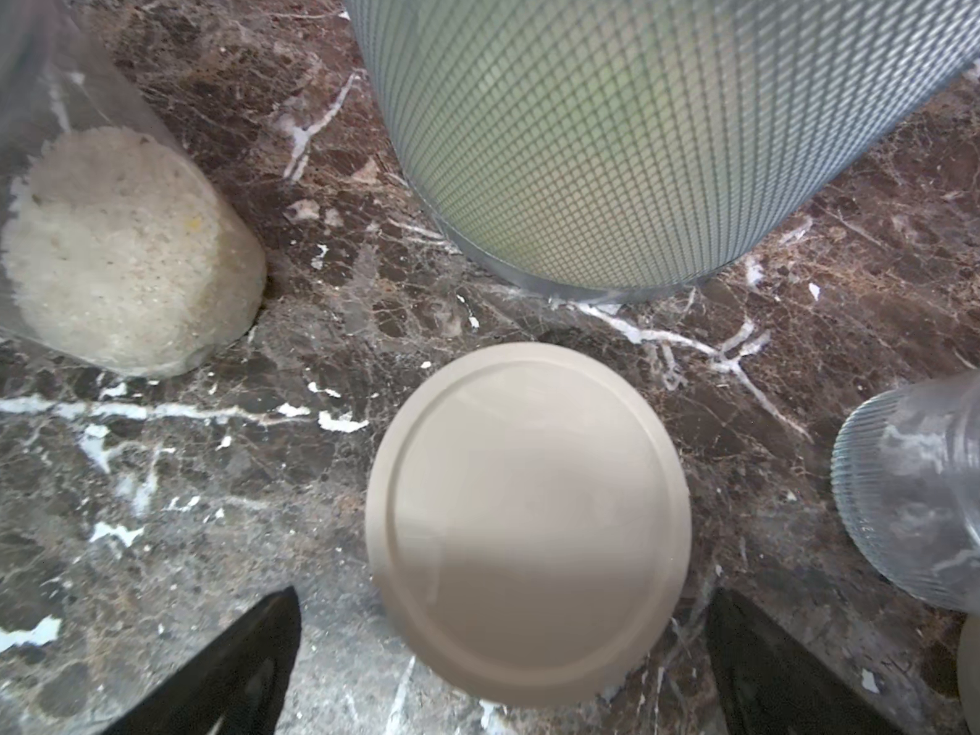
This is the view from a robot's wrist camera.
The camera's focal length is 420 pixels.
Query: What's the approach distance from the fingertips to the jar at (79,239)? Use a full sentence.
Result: Looking down the gripper's axis, the fingertips are behind the jar at (79,239) by 2.2 inches.
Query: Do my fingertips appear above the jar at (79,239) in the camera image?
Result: No.
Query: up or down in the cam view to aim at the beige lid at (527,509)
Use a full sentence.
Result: To aim directly at the beige lid at (527,509), the end effector must shift, in its own camera frame, up.
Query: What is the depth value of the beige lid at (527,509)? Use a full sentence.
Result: The picture puts the beige lid at (527,509) at a depth of 4.0 inches.
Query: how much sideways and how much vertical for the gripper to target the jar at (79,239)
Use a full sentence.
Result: The gripper is lined up with the jar at (79,239) once it moves 4.7 inches to the left and 2.7 inches up.
